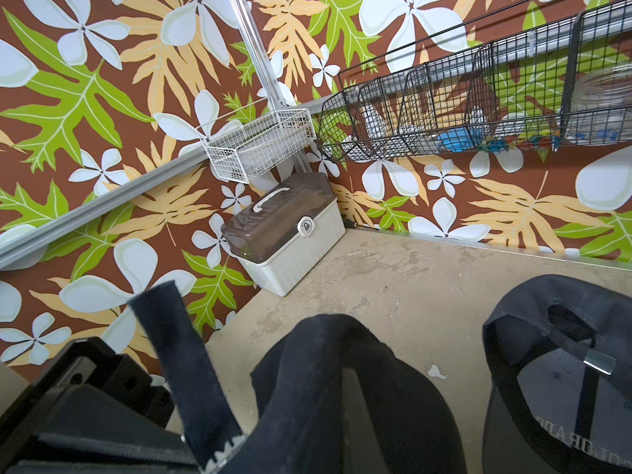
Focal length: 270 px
Please compare the surface at (277,84) and the surface at (514,295) and say which is nearer to the camera.
Answer: surface at (514,295)
Are the camera and the surface at (534,157) separated by more than 100 cm?
Answer: No.
i need the depth for the surface at (104,114)
(Unit: centimeters) Number only.
Answer: 59.5
Estimate depth: the surface at (468,115). (Unit: centimeters) Number only.
Answer: 51.6
Could you estimate how far the surface at (375,25) is from the camera? (Unit: centimeters) Number only.
Answer: 54.1
the camera and the surface at (144,423) less than 20 cm apart?
Answer: Yes.
